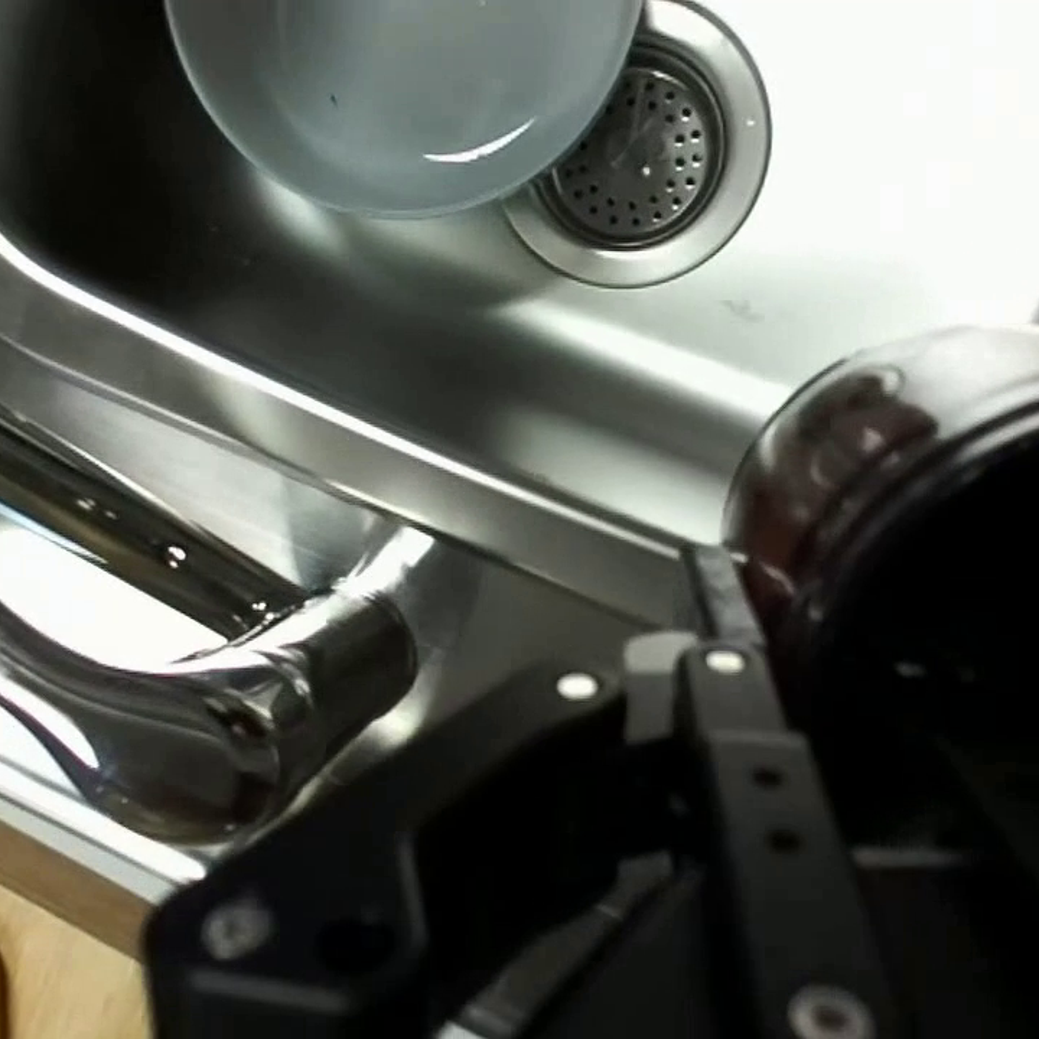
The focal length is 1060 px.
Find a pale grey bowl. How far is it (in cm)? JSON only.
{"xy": [406, 107], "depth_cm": 44.8}
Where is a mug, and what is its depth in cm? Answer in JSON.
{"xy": [953, 390], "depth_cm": 14.7}
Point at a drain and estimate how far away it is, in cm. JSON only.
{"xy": [642, 156], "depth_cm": 43.9}
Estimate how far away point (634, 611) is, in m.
0.321
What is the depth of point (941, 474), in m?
0.133
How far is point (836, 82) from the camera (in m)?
0.419
